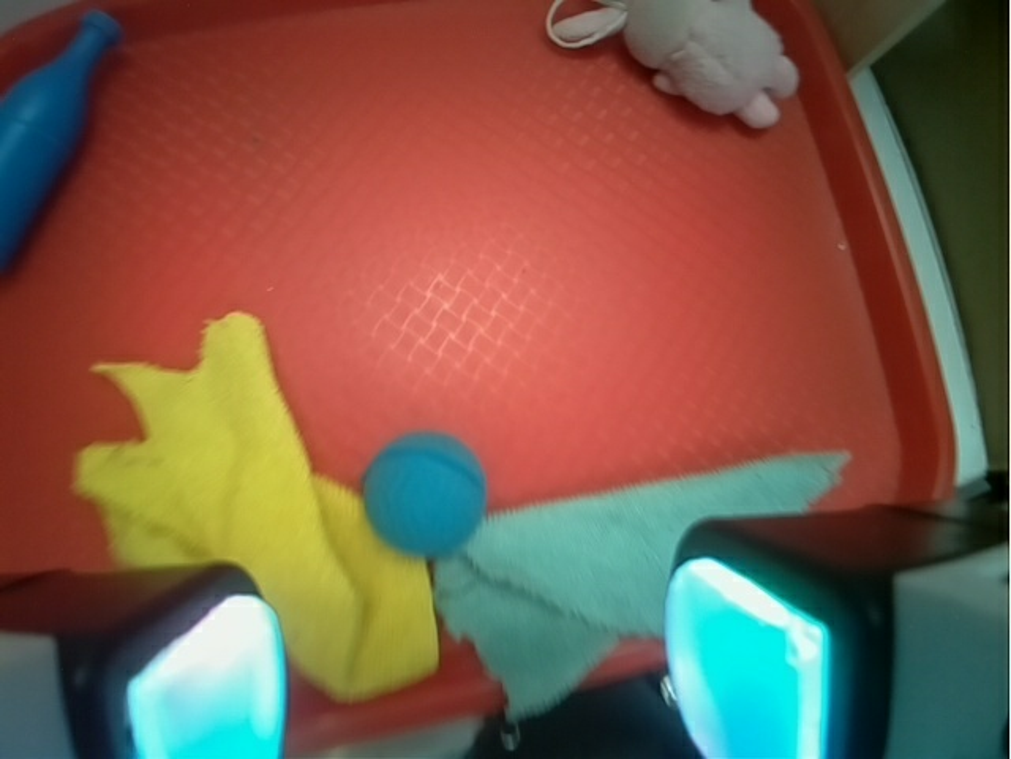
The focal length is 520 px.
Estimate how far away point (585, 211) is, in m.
0.22
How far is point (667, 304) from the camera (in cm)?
22.0
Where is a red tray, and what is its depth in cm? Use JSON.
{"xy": [522, 239], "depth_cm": 21.5}
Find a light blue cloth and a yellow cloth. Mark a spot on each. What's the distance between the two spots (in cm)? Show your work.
Light blue cloth: at (632, 546), depth ~ 19.6 cm
Yellow cloth: at (251, 476), depth ~ 18.0 cm
Offset in the image plane ~ 14.1 cm
Depth offset = 19.6 - 18.0 = 1.6 cm
Straight-line distance = sqrt(offset in the image plane**2 + depth offset**2) = sqrt(14.1**2 + 1.6**2) = 14.2 cm
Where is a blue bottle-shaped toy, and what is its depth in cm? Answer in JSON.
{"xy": [45, 135], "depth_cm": 17.2}
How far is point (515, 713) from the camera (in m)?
0.18
